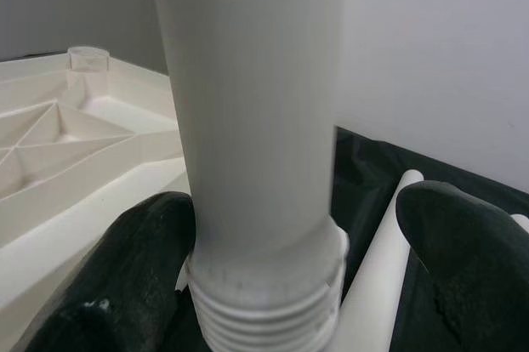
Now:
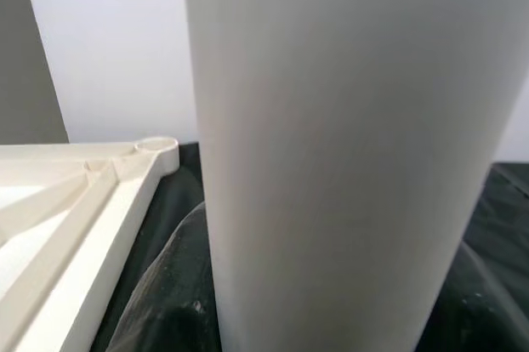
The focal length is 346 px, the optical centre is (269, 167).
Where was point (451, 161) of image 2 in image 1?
out of view
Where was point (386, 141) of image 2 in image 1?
out of view
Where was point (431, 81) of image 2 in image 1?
out of view
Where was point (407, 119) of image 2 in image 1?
out of view
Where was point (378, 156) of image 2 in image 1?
out of view
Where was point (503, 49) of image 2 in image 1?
out of view
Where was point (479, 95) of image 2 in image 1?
out of view
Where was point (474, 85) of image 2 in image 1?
out of view
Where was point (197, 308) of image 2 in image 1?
on the gripper
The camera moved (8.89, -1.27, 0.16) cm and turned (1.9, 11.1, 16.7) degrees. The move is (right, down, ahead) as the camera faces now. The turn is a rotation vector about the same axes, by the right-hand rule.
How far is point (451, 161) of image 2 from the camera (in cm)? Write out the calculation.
Same point in image 1: out of view, so can't triangulate
Estimated depth: about 5.0 cm
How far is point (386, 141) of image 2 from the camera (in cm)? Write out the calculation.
Same point in image 1: out of view, so can't triangulate
Estimated depth: about 4.7 cm
